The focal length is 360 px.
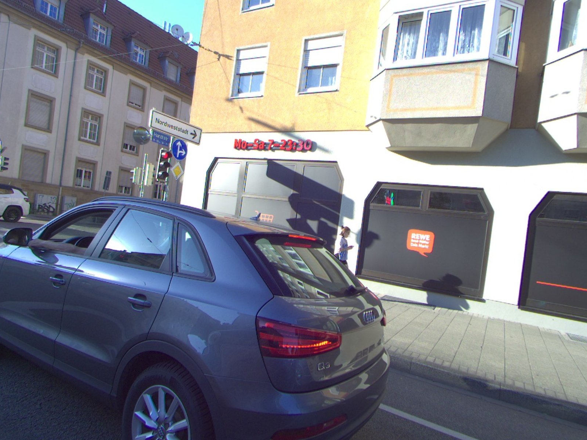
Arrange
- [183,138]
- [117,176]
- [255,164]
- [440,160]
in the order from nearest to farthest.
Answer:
[440,160] < [183,138] < [255,164] < [117,176]

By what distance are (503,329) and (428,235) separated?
2.60 meters

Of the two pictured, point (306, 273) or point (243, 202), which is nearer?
point (306, 273)

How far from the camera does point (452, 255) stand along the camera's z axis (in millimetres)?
8554

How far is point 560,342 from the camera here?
6.51 m

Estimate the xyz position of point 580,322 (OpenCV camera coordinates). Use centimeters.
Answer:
(573, 198, 730)

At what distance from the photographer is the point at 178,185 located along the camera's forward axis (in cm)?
3271

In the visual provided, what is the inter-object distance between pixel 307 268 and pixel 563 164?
755cm

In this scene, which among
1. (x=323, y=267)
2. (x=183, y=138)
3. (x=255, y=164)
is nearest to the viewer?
(x=323, y=267)

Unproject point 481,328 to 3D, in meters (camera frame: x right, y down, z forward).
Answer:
(3.53, 1.98, 6.84)

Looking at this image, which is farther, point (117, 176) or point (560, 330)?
point (117, 176)

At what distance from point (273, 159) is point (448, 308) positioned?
244 inches

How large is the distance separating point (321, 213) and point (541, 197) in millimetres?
5076

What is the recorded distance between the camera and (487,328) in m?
6.83

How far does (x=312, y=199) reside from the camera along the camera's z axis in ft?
33.8

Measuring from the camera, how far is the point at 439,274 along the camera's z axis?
28.4ft

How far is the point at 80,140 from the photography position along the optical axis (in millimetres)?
25440

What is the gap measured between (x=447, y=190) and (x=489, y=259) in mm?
1764

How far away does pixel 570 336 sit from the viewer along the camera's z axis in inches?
285

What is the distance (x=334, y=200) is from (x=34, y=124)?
22753mm

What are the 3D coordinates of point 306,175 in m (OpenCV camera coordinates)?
(0.37, -1.23, 10.50)

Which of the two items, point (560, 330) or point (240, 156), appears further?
point (240, 156)

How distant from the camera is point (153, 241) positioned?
2902 millimetres
